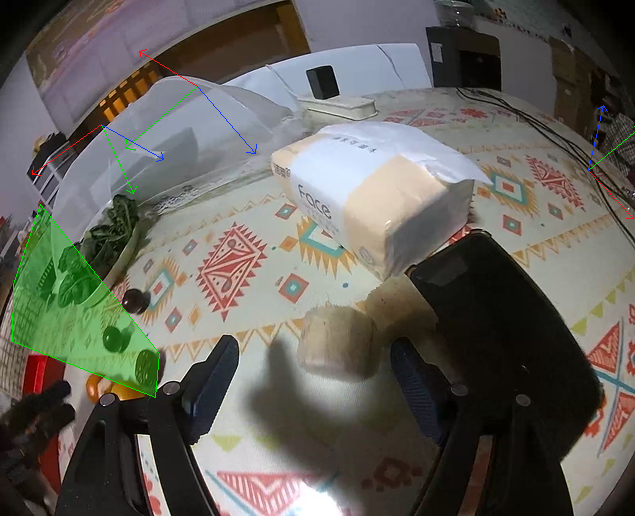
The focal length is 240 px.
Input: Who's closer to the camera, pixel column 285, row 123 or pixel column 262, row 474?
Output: pixel column 262, row 474
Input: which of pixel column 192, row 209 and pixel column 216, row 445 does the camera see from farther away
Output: pixel column 192, row 209
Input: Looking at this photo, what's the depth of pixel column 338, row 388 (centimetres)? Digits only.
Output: 12.4
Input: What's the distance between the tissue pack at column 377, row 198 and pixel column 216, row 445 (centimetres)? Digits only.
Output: 17.5
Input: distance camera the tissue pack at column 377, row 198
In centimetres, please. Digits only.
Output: 11.8
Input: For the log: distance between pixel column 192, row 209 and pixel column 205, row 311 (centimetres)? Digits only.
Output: 18.1
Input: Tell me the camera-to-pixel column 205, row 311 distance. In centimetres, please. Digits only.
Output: 18.2
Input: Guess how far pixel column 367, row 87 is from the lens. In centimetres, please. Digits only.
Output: 58.4
